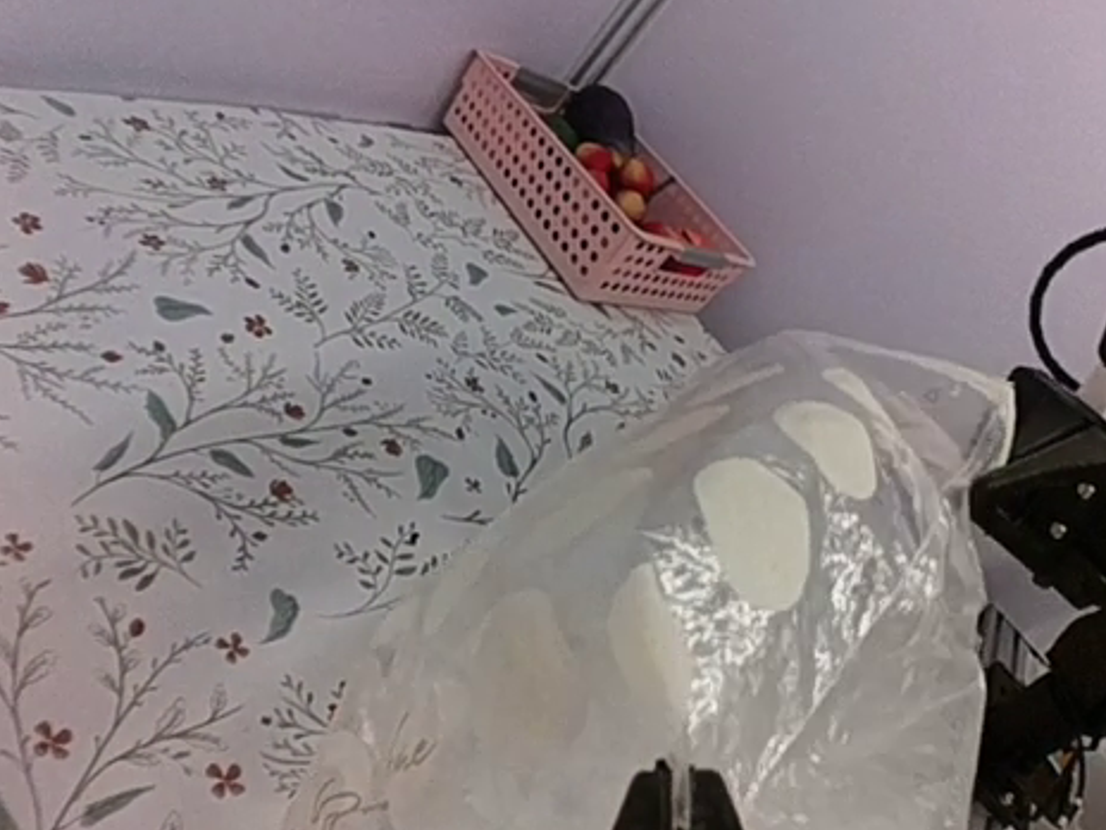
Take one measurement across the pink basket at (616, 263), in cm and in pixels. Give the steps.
True span ~ 32.6 cm
Edges: (471, 67), (695, 311)
Span in pixels = sqrt((695 - 471)**2 + (311 - 67)**2) = 331 px
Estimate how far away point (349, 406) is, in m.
0.405
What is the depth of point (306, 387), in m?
0.392
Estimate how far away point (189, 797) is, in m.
0.214
